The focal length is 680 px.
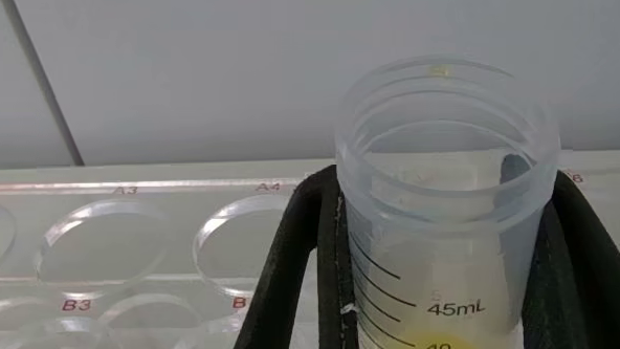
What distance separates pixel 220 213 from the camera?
0.857ft

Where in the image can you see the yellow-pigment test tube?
(434, 268)

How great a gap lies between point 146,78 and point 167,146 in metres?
0.034

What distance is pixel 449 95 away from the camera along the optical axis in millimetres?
119

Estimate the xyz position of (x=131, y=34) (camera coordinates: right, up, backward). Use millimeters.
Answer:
(-68, 54, -275)

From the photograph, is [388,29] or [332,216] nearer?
[332,216]

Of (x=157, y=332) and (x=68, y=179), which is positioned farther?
(x=68, y=179)

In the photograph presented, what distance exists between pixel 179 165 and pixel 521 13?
153mm

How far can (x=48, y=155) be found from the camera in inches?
12.45

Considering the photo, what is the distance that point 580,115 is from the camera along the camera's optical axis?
283mm

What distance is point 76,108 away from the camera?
0.978 feet

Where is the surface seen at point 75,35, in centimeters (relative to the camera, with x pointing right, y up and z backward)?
(-8.9, 5.3, -27.7)

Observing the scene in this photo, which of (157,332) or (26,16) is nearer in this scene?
(157,332)

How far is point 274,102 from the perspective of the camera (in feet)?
0.949

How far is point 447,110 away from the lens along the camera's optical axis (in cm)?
12.0

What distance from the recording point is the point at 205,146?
0.305 m

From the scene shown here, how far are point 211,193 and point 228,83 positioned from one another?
0.046 metres

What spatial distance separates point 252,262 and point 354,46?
0.311 feet
